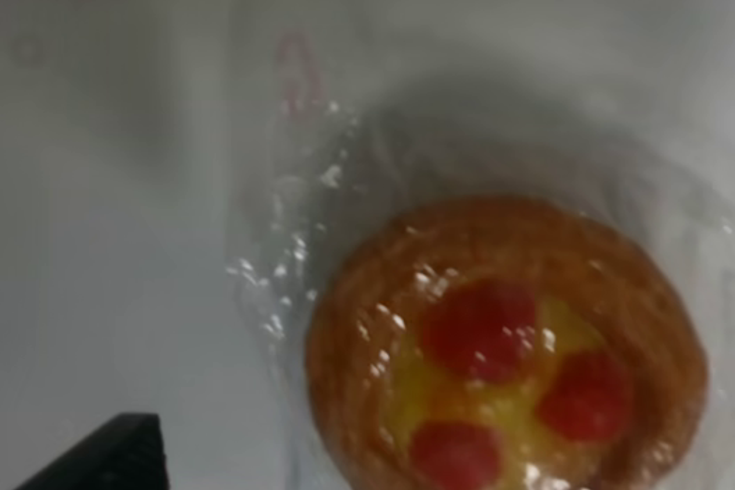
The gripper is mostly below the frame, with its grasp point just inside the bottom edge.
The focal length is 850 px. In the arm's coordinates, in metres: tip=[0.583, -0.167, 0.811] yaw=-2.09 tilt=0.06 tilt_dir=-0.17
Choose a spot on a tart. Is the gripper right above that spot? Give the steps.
Tart: at (504, 373)
Spot straight below the gripper: (461, 386)
Offset right in the image ≈ 0.007 m
Offset up in the image ≈ 0.003 m
Image right, in the arm's axes = (cos(yaw), sin(yaw)) = (cos(-2.09), sin(-2.09)) = (-0.496, -0.868)
Image up, in the arm's axes = (-sin(yaw), cos(yaw)) = (0.868, -0.496)
Move = offset right × image right + offset up × image up = 0.007 × (-0.496, -0.868) + 0.003 × (0.868, -0.496) = (-0.001, -0.008) m
Goal = tip + move = (0.583, -0.167) + (-0.001, -0.008) = (0.582, -0.175) m
Length of the move = √((-0.001)² + (-0.008)²) = 0.008 m
Lined up (within 0.02 m)? 0.008 < 0.02, so yes
